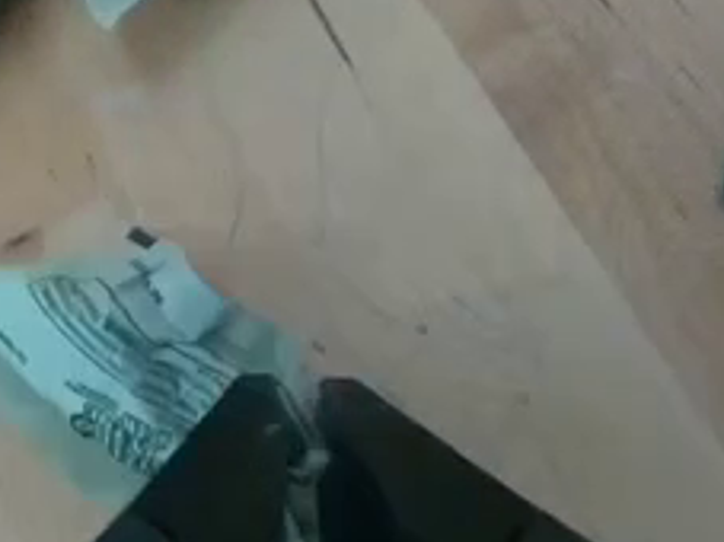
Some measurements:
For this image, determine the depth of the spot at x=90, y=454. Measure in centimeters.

Close to 11.2 centimeters.

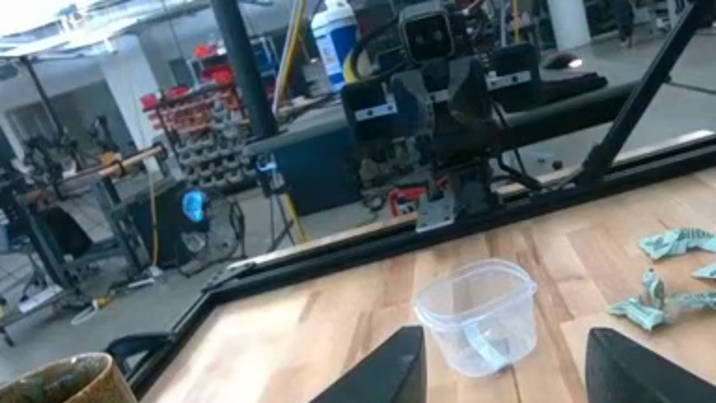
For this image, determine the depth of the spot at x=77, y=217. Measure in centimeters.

Close to 399.7 centimeters.

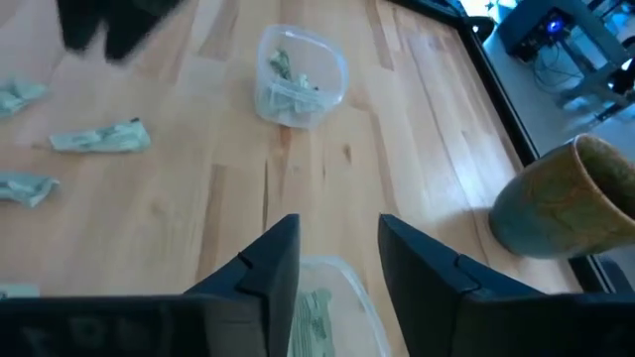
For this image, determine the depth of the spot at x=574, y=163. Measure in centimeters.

Close to 26.2 centimeters.

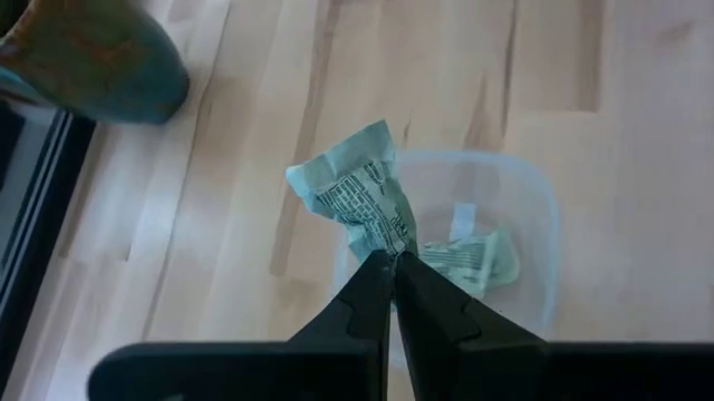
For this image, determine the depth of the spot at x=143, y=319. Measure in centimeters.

Close to 25.1 centimeters.

